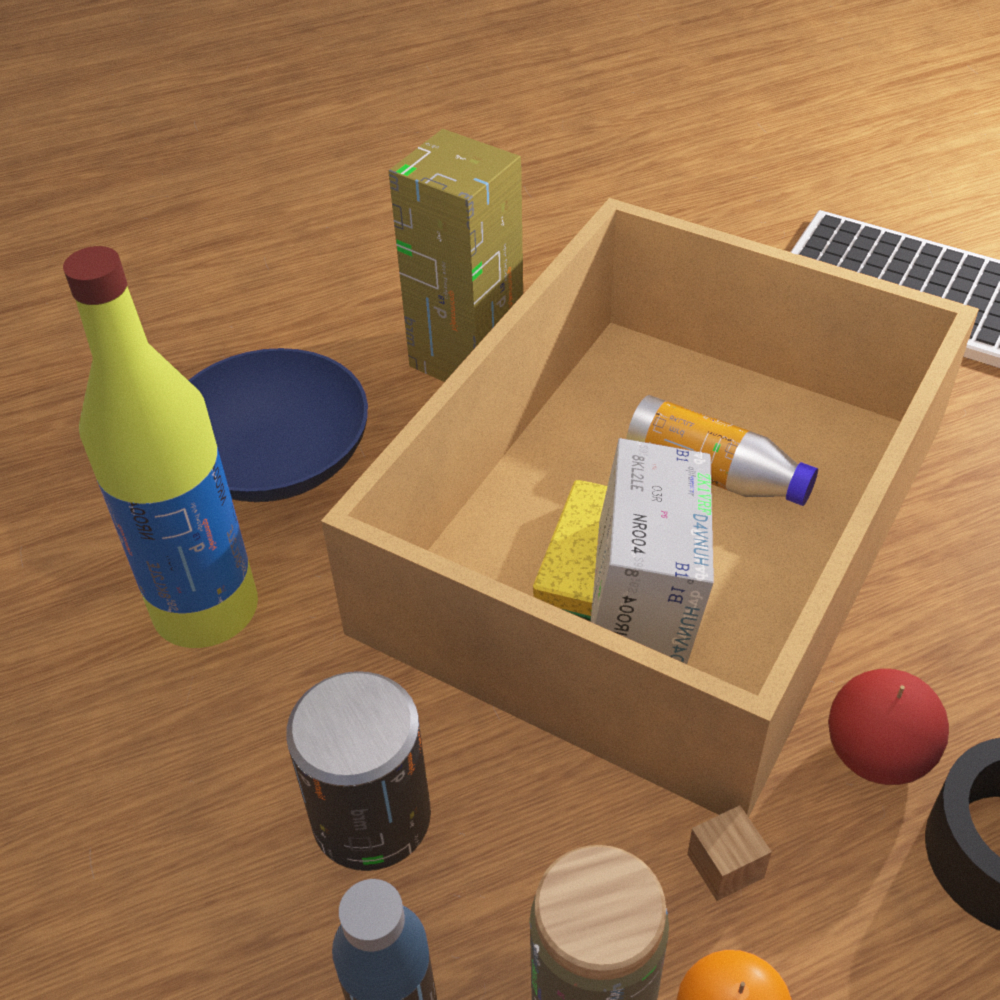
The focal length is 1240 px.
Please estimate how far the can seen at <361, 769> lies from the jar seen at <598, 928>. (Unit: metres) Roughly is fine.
Roughly 0.16 m.
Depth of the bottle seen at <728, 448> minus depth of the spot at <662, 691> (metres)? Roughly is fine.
Roughly 0.21 m.
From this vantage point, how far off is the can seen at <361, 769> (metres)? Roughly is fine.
Roughly 0.67 m.
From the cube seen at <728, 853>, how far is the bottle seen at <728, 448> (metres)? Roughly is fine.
Roughly 0.32 m.
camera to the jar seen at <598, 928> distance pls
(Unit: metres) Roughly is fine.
Roughly 0.58 m.
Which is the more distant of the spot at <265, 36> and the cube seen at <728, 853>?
The spot at <265, 36>.
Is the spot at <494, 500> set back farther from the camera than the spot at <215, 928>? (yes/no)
Yes.
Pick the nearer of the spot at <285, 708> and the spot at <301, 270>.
The spot at <285, 708>.
